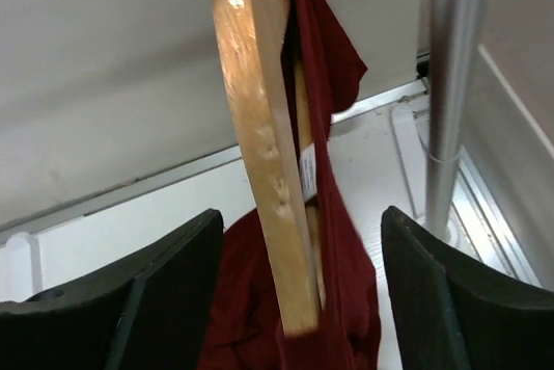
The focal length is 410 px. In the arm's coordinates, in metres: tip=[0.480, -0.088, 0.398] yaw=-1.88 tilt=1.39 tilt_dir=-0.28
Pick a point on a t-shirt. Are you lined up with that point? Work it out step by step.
T-shirt: pixel (252, 367)
Spot straight below the gripper: (301, 216)
Gap right in the image ≈ -0.131 m
Gap up in the image ≈ -0.029 m
Image right, in the arm's axes = (cos(yaw), sin(yaw)) = (cos(-1.88), sin(-1.88)) = (-0.304, -0.953)
Image up, in the arm's axes = (-sin(yaw), cos(yaw)) = (0.953, -0.304)
Move = gap right × image right + gap up × image up = -0.131 × (-0.304, -0.953) + (-0.029) × (0.953, -0.304) = (0.012, 0.134) m
Goal = tip + move = (0.480, -0.088) + (0.012, 0.134) = (0.492, 0.046) m
Distance to move = √(0.012² + 0.134²) = 0.135 m
Lined up (within 0.02 m)? 0.135 ≥ 0.02, so no
